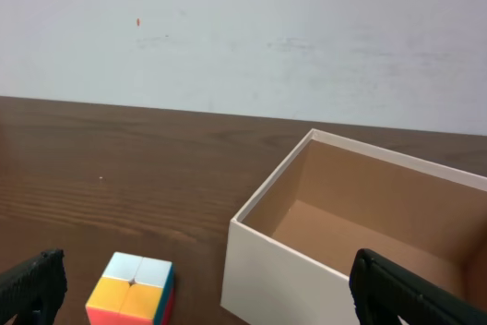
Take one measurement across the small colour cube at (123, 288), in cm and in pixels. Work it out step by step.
Real span ~ 5.8 cm
Opposite edges: (94, 288), (172, 288)
Span in pixels = 172 - 94 = 78 px
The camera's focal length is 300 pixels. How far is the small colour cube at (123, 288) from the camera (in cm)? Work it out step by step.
Distance from the camera = focal length * real span / span in pixels = 300 * 5.8 / 78 = 22.3 cm
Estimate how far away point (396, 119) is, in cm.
58.0
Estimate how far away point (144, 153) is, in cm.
47.5
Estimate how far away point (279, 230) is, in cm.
34.2
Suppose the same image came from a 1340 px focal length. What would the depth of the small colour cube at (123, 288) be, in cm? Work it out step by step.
Distance from the camera = focal length * real span / span in pixels = 1340 * 5.8 / 78 = 99.6 cm
